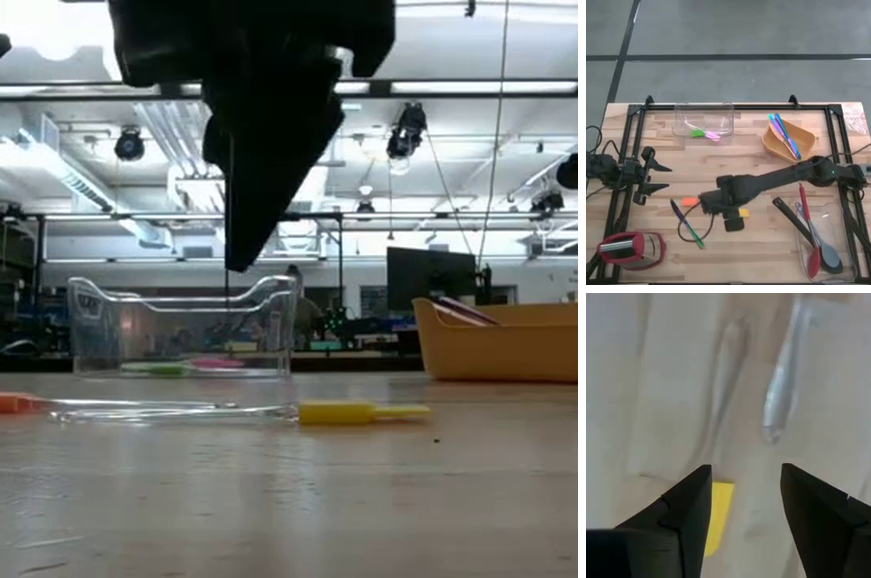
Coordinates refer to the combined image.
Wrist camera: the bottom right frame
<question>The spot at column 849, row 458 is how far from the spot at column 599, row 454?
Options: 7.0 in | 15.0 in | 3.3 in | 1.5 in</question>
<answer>7.0 in</answer>
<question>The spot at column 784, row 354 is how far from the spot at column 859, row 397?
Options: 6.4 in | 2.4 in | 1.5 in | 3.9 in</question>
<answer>2.4 in</answer>
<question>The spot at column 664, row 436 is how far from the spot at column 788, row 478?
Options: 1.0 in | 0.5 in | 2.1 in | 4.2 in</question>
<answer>4.2 in</answer>
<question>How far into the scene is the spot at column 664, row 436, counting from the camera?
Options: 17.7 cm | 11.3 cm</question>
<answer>17.7 cm</answer>
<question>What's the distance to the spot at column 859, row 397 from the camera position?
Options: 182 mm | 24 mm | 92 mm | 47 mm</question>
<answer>182 mm</answer>
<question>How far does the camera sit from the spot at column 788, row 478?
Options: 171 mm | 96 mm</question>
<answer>96 mm</answer>
